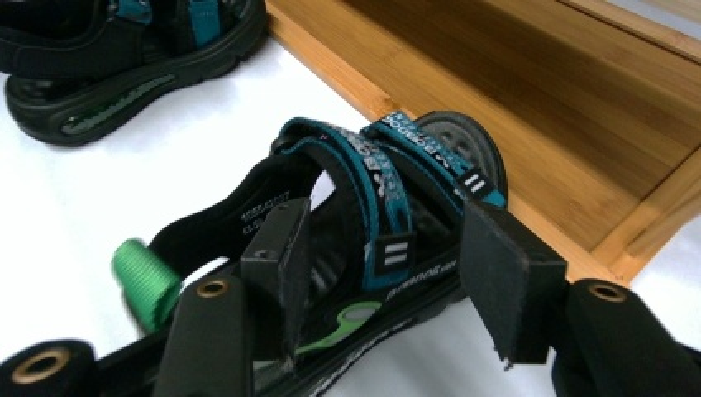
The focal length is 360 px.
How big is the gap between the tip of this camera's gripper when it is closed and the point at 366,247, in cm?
1.4

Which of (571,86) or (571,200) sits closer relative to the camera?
(571,200)

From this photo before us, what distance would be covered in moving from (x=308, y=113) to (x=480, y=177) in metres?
0.143

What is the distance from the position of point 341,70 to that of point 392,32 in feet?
0.214

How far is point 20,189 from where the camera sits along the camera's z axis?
229 millimetres

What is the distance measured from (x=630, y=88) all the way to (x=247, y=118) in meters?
0.264

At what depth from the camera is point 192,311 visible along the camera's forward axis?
61 millimetres

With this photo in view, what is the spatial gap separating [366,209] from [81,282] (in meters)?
0.171

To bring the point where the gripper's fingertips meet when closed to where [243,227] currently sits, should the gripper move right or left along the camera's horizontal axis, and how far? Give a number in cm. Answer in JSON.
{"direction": "left", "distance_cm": 5.0}

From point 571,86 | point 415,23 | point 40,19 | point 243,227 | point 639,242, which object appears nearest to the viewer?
point 243,227

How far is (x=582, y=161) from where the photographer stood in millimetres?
212

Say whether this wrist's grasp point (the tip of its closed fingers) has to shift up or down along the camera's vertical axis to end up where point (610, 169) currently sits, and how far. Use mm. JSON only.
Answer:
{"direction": "up", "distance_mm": 23}

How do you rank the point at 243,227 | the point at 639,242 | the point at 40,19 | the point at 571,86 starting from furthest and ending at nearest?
the point at 571,86 → the point at 40,19 → the point at 639,242 → the point at 243,227

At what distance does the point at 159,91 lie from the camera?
26.1cm

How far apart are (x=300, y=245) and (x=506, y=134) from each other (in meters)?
0.187

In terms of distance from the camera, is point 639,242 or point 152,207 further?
point 152,207

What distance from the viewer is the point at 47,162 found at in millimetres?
240

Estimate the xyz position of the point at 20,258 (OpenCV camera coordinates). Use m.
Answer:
(-0.187, 0.034, 0.202)

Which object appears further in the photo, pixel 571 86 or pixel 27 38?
pixel 571 86

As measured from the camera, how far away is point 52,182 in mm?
231

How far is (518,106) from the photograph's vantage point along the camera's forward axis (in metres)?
0.240

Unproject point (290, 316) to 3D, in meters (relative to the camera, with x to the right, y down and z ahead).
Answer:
(-0.013, 0.025, 0.075)

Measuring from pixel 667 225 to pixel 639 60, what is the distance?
14.3 cm

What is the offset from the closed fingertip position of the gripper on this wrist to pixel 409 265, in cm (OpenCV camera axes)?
(1.3, 1.8, 1.9)

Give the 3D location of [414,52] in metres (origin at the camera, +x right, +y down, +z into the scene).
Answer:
(0.049, -0.112, 0.275)

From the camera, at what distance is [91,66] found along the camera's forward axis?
0.223 m

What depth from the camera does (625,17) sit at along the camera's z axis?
0.932 feet
